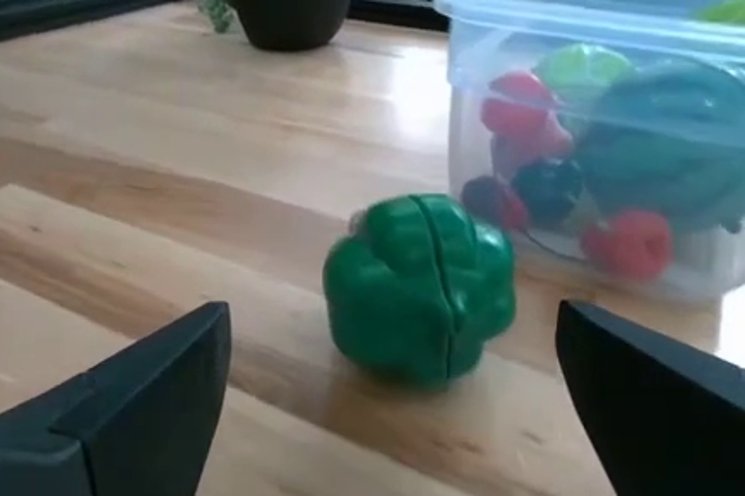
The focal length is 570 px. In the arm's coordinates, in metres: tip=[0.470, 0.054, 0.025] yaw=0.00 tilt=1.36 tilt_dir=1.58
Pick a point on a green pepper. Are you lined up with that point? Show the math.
Green pepper: at (418, 289)
Spot straight below the gripper: (395, 452)
Offset right in the image: about 0.006 m
Offset up in the image: about 0.016 m
Image right, in the arm's axes = (cos(yaw), sin(yaw)) = (cos(0.00), sin(0.00)) = (1.000, 0.000)
Image up, in the arm's axes = (-sin(yaw), cos(yaw)) = (0.000, 1.000)
Move = offset right * image right + offset up * image up = 0.006 * (1.000, 0.000) + 0.016 * (0.000, 1.000) = (0.006, 0.016) m
Goal = tip + move = (0.470, 0.054) + (0.006, 0.016) = (0.476, 0.070) m
Distance to move = sqrt(0.006^2 + 0.016^2) = 0.017 m
Lined up (within 0.02 m)? 0.017 < 0.02, so yes
